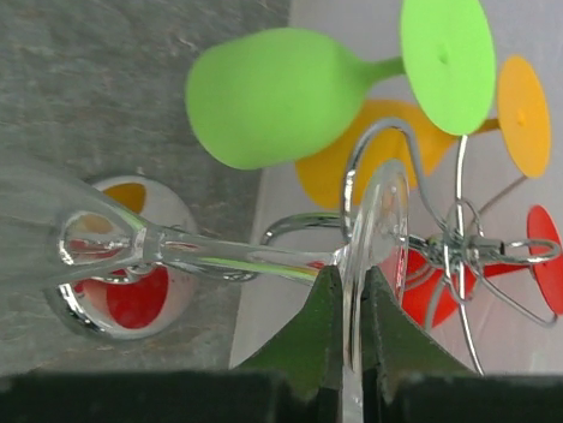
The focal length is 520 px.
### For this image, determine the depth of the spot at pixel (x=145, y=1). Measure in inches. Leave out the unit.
20.4

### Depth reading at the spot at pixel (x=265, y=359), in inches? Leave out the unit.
3.3

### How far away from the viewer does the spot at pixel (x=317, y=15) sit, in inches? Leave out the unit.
27.2

